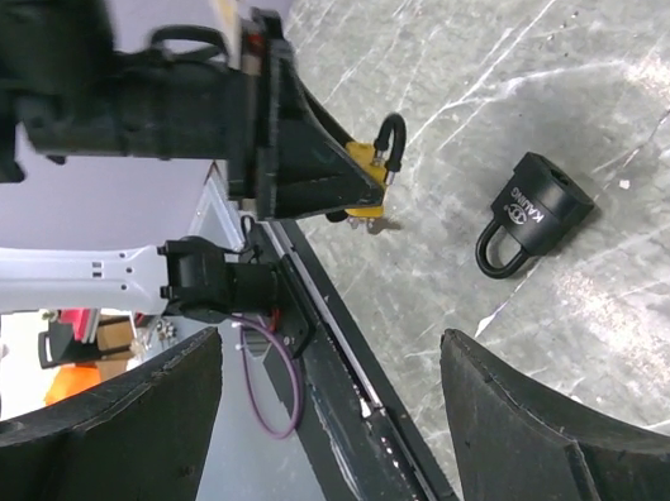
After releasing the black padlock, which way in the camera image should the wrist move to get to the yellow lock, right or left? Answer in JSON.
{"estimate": "left"}
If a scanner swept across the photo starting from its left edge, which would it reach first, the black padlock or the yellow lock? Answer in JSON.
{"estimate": "the yellow lock"}
